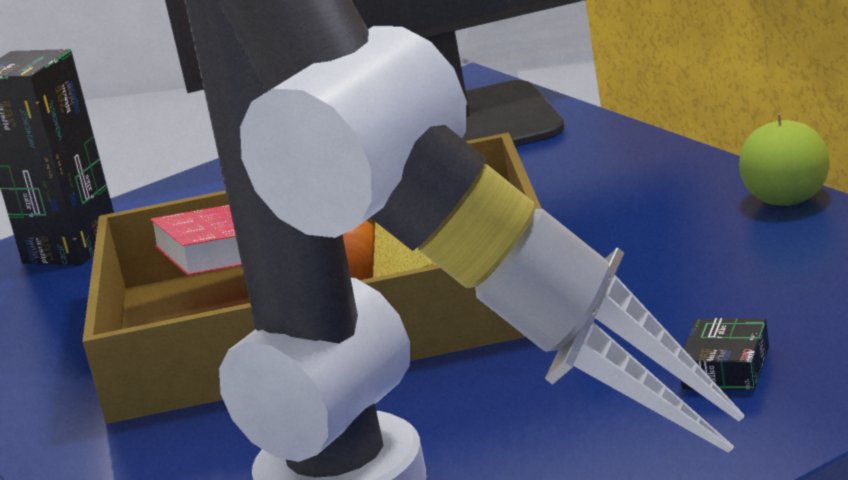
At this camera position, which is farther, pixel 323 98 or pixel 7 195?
pixel 7 195

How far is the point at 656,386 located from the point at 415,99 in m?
0.222

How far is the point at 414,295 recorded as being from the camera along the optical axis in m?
1.515

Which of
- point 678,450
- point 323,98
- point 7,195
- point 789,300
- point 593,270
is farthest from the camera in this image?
point 7,195

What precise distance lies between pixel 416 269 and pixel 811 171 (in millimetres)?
370

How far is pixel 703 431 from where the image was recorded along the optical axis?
113.1 cm

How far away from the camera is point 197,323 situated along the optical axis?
4.935ft

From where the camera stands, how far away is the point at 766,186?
164.8 centimetres

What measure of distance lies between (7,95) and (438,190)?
80.1 cm

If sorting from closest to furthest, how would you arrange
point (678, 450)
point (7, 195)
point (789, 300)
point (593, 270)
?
1. point (593, 270)
2. point (678, 450)
3. point (789, 300)
4. point (7, 195)

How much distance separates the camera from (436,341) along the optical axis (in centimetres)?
153.2

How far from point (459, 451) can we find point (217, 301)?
382 mm

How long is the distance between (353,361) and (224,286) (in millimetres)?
455

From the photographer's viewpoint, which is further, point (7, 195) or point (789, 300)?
point (7, 195)

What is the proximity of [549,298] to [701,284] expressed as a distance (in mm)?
495

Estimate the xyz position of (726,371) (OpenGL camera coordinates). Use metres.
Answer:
(0.221, -0.096, -1.399)

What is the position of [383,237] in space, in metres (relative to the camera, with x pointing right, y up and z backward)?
(-0.034, 0.002, -1.617)

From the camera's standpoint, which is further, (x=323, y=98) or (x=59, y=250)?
(x=59, y=250)

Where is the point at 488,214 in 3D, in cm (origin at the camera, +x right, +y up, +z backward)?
(3.7, 1.5, -109.5)

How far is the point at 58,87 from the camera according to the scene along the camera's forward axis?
1.796 m

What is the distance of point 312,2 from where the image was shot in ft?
3.645

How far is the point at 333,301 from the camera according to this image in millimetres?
1279

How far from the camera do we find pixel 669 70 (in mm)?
2152
